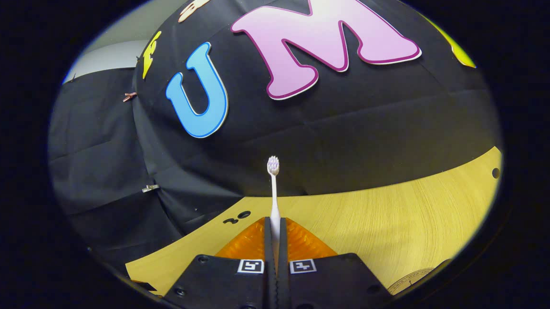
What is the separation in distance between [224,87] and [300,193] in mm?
429

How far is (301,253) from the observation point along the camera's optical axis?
0.252ft

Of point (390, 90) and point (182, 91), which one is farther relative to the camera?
point (182, 91)

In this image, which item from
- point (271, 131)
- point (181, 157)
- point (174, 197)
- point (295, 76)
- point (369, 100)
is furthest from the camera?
point (174, 197)

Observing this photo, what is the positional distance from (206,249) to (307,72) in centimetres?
53.6

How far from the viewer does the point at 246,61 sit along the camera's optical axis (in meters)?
0.307

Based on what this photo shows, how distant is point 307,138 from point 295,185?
0.187m

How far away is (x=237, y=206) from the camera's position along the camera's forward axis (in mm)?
547

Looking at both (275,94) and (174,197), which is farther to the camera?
(174,197)

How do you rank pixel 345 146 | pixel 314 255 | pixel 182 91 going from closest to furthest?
pixel 314 255 → pixel 345 146 → pixel 182 91

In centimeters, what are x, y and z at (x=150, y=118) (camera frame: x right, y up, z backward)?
(-71.2, 23.2, -64.2)

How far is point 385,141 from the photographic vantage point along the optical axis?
268mm

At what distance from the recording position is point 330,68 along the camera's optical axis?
0.245 metres

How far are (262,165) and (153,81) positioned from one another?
0.729 metres

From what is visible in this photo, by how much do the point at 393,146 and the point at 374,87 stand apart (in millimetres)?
147

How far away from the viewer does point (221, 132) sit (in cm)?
45.7

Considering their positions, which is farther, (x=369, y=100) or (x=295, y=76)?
(x=295, y=76)

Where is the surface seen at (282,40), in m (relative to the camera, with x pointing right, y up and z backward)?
(0.019, 0.281, -0.245)

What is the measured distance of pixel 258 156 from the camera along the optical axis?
17.91 inches

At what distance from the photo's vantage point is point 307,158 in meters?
0.386

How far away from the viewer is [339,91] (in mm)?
265

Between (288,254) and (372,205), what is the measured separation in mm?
311

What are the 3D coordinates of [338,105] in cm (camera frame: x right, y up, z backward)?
(13.1, 11.3, -28.2)
